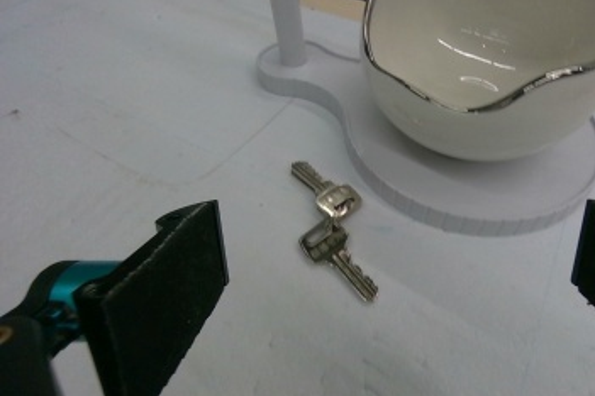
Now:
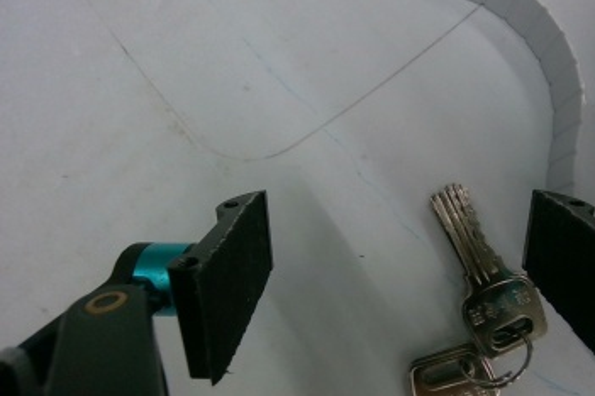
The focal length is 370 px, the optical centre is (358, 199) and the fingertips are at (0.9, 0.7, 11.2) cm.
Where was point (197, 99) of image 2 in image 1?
[152, 165]
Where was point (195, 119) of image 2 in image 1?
[153, 174]
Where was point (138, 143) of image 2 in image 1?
[119, 192]
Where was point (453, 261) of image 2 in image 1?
[308, 191]
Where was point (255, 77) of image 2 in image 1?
[184, 149]
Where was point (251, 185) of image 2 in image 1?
[192, 195]
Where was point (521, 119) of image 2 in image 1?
[327, 132]
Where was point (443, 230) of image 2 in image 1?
[300, 181]
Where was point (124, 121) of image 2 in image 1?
[108, 185]
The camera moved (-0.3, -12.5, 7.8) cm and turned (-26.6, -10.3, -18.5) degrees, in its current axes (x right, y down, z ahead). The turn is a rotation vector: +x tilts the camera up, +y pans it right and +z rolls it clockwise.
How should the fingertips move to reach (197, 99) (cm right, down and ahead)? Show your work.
Same point in image 1: (152, 165)
Lens distortion: small
With the camera's turn undone = (152, 165) rotated by (26.6, 10.3, 18.5) degrees = (253, -83)
Disparity in y = -83 − 99 = -182 px
Pixels from centre = -83 − 199 = -282 px
Depth = (focal length × move down − pixels from centre × move ahead) ÷ disparity = (370 × (-12.5) − (-282) × 7.8) ÷ (-182) = (-4625 − (-2199.6)) ÷ (-182) = -2425.4 ÷ (-182) = 13.3 cm
Right of the camera = (x − centre x) × depth ÷ focal length = (197 − 358) × 13.3 ÷ 370 = -5.8 cm
Down from the camera = (y − centre y) × depth ÷ focal length = (99 − 199) × 13.3 ÷ 370 = -3.6 cm
Offset = (right, down, depth) − fingertips = (-5.8, -3.6, 13.3) − (0.9, 0.7, 11.2) = (-6.7, -4.3, 2.1) cm
Between the fingers? no
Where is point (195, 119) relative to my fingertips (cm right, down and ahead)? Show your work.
Same point in image 1: (153, 174)
Lens distortion: small
With the camera's turn undone = (153, 174) rotated by (26.6, 10.3, 18.5) degrees = (252, -71)
Disparity in y = -71 − 119 = -190 px
Pixels from centre = -71 − 199 = -270 px
Depth = (focal length × move down − pixels from centre × move ahead) ÷ disparity = (370 × (-12.5) − (-270) × 7.8) ÷ (-190) = (-4625 − (-2106)) ÷ (-190) = -2519 ÷ (-190) = 13.3 cm
Right of the camera = (x − centre x) × depth ÷ focal length = (195 − 358) × 13.3 ÷ 370 = -5.9 cm
Down from the camera = (y − centre y) × depth ÷ focal length = (119 − 199) × 13.3 ÷ 370 = -2.9 cm
Offset = (right, down, depth) − fingertips = (-5.9, -2.9, 13.3) − (0.9, 0.7, 11.2) = (-6.8, -3.6, 2.1) cm
Between the fingers? no
